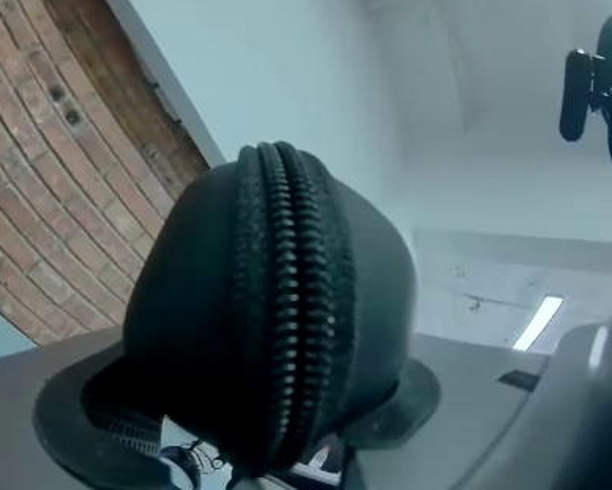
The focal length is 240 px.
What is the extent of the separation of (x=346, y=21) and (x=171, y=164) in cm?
131.5

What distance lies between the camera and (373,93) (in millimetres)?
1300

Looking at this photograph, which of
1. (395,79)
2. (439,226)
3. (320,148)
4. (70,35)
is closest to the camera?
(70,35)

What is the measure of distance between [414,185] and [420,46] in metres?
1.004

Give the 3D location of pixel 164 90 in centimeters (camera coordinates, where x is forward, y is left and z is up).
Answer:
(46.6, 35.7, 40.5)

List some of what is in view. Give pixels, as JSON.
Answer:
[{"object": "glasses case", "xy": [270, 303]}]

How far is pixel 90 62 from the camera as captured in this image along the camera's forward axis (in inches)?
12.42

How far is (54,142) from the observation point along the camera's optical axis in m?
0.308

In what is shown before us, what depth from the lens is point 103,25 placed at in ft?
0.995

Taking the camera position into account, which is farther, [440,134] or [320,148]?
[440,134]

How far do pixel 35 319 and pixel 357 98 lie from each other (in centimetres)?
155.8

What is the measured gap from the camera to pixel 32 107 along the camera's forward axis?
243mm

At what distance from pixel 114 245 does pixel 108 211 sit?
8.8 cm

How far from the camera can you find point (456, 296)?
8.016ft

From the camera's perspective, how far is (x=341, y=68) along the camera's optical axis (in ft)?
3.285

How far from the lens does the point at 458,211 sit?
3.939ft

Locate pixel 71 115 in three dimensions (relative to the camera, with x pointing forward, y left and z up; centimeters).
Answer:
(32.3, 52.7, 28.4)

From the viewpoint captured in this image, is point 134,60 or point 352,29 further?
point 352,29
